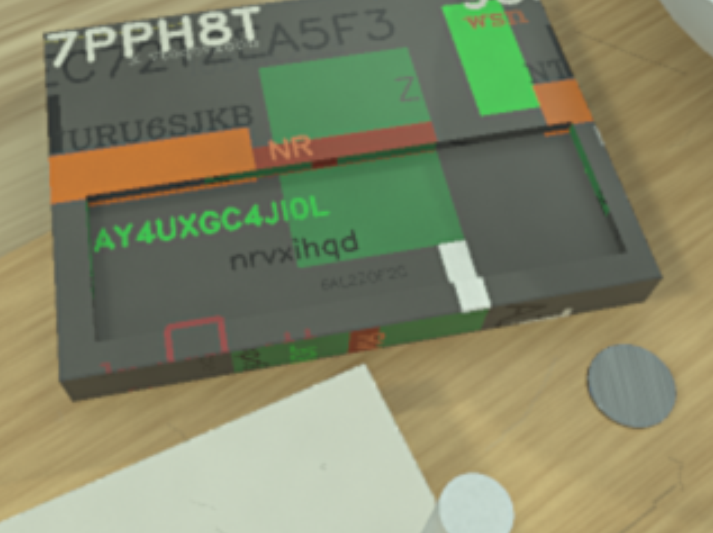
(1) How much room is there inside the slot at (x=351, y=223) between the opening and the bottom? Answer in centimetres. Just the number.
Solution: 0.4
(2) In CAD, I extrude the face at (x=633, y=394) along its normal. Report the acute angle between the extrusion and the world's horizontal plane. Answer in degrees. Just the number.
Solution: 90
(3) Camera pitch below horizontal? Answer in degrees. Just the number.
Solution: 62
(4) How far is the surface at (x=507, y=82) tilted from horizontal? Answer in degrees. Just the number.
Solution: 0
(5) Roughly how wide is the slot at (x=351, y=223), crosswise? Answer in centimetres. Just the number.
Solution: 4.3
